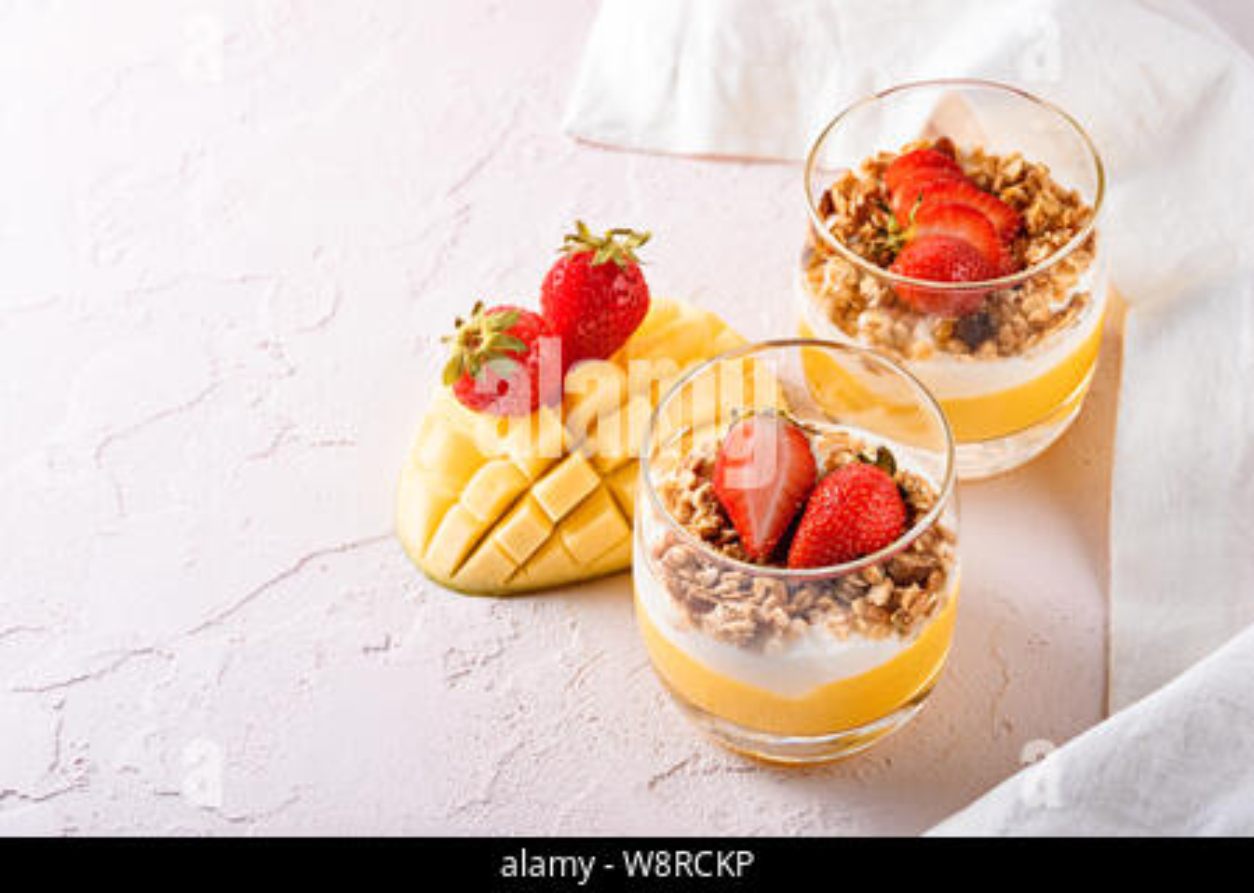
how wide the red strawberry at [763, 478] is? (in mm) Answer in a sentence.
To fit around the red strawberry at [763, 478], the fingers should spread 25 millimeters.
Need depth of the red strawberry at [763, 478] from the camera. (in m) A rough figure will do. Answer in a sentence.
The camera is separated from the red strawberry at [763, 478] by 0.60 meters.
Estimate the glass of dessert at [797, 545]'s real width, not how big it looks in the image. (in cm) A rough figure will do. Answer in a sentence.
A gripper closing on the glass of dessert at [797, 545] needs an opening of about 8 centimeters.
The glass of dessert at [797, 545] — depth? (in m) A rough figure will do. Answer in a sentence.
Measured from the camera, the glass of dessert at [797, 545] is 0.60 meters away.
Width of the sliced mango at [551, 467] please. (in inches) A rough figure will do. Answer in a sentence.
The width across the sliced mango at [551, 467] works out to 3 inches.
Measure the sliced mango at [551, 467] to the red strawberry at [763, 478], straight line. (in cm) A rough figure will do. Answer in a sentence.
The Euclidean distance from the sliced mango at [551, 467] to the red strawberry at [763, 478] measures 10 centimeters.
